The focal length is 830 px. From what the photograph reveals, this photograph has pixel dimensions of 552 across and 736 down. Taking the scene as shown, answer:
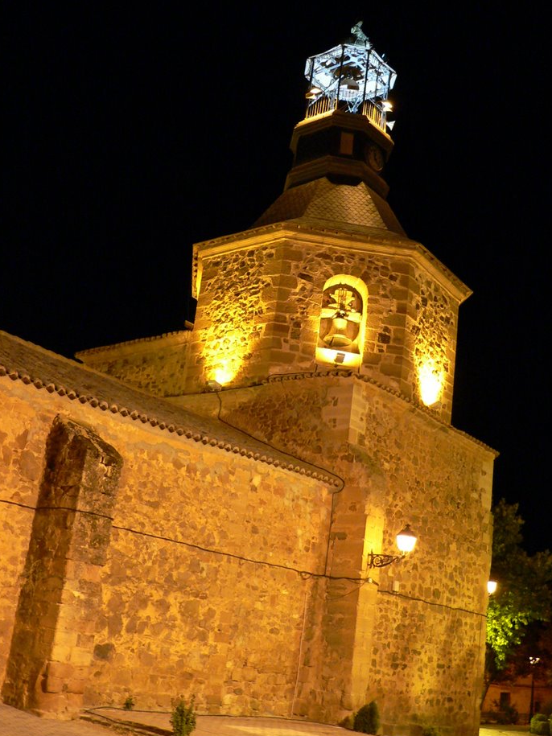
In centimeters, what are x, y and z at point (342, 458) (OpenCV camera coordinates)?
(122, 166, 1532)

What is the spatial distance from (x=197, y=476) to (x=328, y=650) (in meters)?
4.11

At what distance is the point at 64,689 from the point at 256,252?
10733mm

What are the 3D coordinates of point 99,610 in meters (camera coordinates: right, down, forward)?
(-2.38, 3.27, 11.22)

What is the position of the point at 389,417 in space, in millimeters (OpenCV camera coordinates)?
(2248, 985, 16425)

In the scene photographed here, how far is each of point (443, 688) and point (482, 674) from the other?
6.17 ft

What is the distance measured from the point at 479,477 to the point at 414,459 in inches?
112

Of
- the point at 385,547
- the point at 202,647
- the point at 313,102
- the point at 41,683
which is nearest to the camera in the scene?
the point at 41,683

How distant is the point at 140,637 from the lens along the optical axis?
38.5 feet

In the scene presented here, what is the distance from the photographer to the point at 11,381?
10816mm

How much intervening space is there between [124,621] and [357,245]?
31.4 feet

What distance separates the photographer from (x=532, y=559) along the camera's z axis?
2734 cm

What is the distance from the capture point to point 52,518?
10.5 metres

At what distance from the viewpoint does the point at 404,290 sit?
58.3 ft

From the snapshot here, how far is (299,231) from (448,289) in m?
3.94

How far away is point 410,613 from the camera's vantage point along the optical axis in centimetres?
1606

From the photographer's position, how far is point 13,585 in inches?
412

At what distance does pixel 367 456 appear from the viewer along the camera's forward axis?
611 inches

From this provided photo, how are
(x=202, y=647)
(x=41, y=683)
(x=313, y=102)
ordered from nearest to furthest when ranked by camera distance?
(x=41, y=683), (x=202, y=647), (x=313, y=102)

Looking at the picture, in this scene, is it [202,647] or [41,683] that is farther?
[202,647]

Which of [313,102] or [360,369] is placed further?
[313,102]

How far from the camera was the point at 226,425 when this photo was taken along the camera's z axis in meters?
16.6
